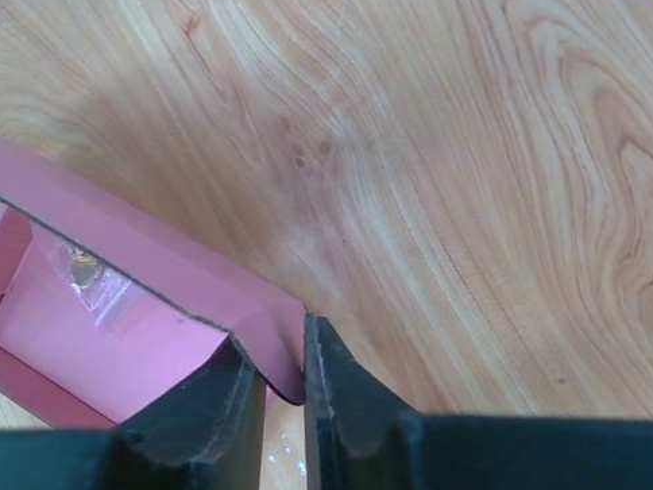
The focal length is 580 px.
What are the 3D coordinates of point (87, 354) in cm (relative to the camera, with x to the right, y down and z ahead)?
(-10.0, 4.5, 23.2)

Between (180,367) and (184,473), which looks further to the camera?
(180,367)

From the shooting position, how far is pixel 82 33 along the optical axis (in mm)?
246

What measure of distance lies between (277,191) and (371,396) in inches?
5.86

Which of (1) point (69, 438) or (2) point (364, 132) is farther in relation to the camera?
(2) point (364, 132)

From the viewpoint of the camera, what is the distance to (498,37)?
0.227 metres

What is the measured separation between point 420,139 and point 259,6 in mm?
87

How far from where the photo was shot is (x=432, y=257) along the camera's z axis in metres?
0.222

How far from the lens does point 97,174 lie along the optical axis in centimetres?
24.0

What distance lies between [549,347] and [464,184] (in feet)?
0.220

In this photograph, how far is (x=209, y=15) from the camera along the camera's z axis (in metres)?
0.241

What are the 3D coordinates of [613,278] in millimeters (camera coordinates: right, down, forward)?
(102, 12, 214)

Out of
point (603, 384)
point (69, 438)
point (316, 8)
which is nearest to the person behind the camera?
point (69, 438)

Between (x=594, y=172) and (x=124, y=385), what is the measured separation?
0.650 feet

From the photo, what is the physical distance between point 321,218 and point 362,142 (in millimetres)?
33

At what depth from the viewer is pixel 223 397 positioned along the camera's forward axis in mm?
90

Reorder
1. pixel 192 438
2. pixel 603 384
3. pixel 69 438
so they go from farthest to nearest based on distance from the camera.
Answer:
pixel 603 384 > pixel 192 438 > pixel 69 438

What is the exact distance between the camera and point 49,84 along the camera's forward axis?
24.6cm

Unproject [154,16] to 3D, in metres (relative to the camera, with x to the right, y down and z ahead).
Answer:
(-0.073, -0.097, 0.243)

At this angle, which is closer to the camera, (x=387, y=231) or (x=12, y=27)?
(x=387, y=231)

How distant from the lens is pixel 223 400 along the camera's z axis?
0.290 ft

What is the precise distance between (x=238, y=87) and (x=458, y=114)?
0.088m

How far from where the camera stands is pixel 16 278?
0.238 metres
